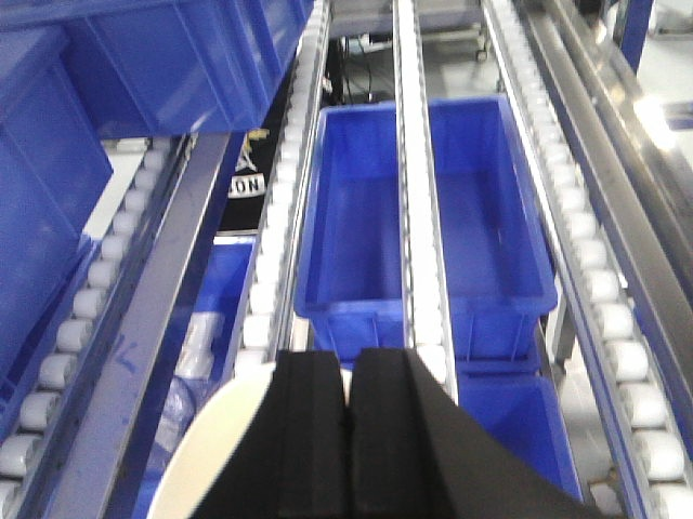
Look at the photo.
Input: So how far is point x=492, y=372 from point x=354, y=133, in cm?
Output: 49.0 cm
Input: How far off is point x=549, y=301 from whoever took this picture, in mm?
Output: 690 mm
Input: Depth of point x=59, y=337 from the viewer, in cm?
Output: 46.8 cm
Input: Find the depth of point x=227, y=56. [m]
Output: 0.547 m
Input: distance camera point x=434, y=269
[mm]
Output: 485 mm
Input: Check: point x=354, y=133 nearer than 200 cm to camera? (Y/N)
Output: Y
